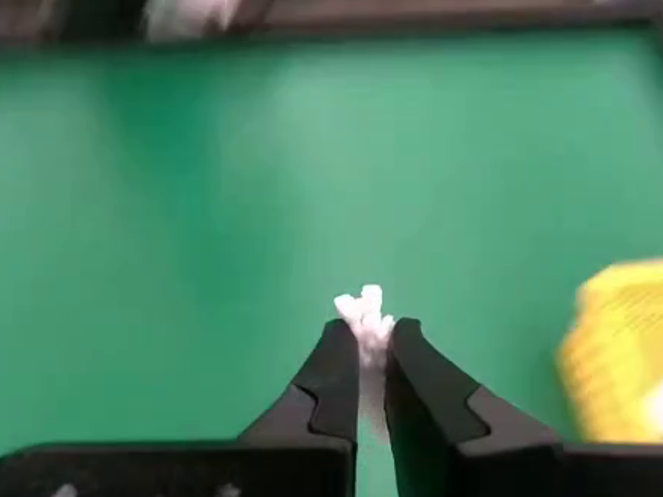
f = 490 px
Q: Depth to point x=239, y=393, please.
[A] 0.213 m
[B] 0.126 m
A: A
Q: What's the distance to point x=65, y=310 from the camera position?
[A] 0.115 m
[B] 0.226 m
A: B
Q: For this image, is the camera closer to point x=604, y=166 or not, when compared with point x=61, y=254?
[A] No
[B] Yes
A: A
